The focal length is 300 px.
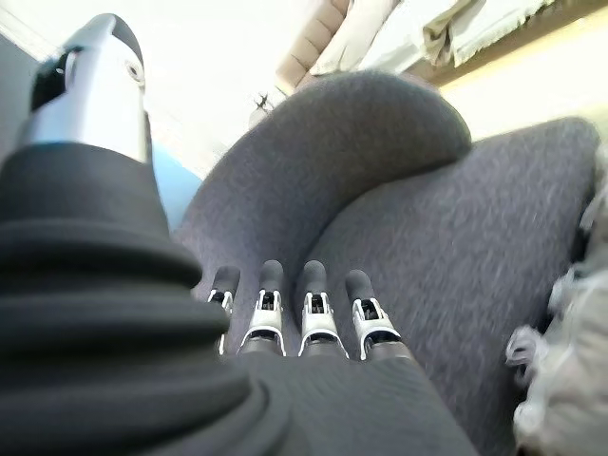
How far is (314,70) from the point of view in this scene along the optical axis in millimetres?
2101

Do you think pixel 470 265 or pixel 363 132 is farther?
pixel 363 132

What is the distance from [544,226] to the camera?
390mm

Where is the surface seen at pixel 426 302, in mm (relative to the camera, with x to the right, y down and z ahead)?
(205, 127, 425)

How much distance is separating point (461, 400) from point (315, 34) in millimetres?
2295

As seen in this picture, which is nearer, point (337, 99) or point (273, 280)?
point (273, 280)

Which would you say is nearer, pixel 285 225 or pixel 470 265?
pixel 470 265

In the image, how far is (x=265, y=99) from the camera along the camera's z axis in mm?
1947

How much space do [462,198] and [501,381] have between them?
0.897 feet

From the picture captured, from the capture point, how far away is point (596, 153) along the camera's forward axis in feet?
1.351

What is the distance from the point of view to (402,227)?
565 mm

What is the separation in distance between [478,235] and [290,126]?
20.71 inches

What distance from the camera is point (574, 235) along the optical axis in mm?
389

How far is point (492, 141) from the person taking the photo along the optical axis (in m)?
0.542

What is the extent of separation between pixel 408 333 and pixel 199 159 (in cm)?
167.5

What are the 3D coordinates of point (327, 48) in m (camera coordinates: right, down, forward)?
(0.316, -1.142, 2.079)

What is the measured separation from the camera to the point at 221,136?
189.5cm

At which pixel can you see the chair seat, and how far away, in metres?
(456,257), 0.434 metres
